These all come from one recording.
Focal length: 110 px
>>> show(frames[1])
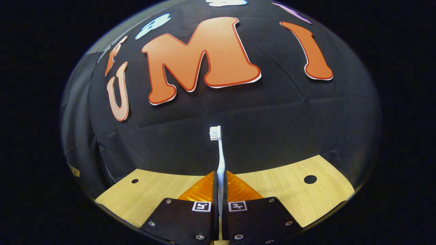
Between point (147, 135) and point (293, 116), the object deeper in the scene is point (147, 135).
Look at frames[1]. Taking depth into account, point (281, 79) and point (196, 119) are 28 cm apart.
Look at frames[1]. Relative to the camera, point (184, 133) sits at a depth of 35 cm.
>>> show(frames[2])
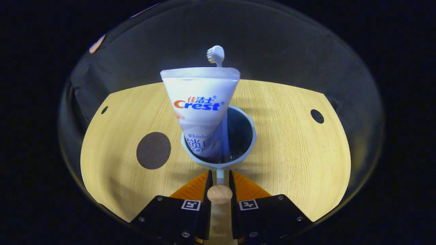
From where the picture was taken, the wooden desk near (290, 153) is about 17 cm away.
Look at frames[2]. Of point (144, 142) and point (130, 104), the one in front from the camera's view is point (144, 142).
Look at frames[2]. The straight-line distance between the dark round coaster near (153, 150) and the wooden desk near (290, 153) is 28 cm.
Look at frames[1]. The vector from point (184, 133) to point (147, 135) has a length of 19 cm.
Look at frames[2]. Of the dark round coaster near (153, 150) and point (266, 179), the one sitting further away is the dark round coaster near (153, 150).
